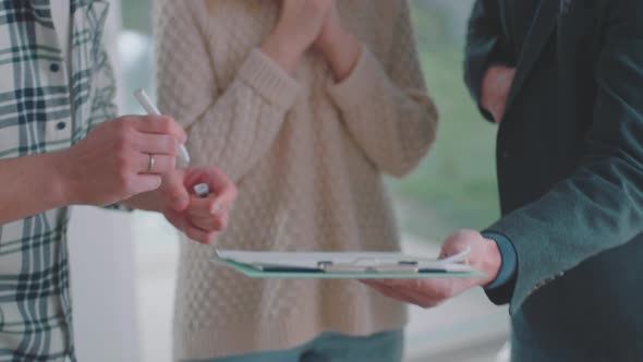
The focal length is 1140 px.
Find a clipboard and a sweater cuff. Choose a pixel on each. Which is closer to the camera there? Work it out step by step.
Clipboard: pixel (343, 265), depth: about 120.1 cm
Sweater cuff: pixel (269, 80), depth: about 163.0 cm
Compare the depths: 120.1 < 163.0
Answer: clipboard
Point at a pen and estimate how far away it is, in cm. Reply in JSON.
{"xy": [157, 112], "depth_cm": 135.5}
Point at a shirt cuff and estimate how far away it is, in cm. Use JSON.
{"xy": [506, 260], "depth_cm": 131.5}
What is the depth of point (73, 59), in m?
1.433
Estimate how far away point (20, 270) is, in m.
1.400
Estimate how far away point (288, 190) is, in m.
1.675
